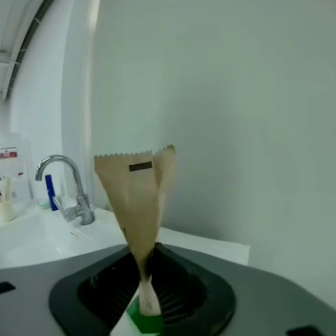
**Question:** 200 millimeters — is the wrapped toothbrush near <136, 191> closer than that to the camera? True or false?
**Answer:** true

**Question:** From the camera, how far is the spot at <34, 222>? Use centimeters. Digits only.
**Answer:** 45.7

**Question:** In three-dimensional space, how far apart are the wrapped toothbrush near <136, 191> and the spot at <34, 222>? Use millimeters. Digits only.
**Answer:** 715

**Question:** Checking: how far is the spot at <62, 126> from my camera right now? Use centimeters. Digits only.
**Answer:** 57.8

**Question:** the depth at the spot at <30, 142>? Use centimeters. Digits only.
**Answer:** 90.8

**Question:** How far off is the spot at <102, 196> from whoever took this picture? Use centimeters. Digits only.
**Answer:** 70.2

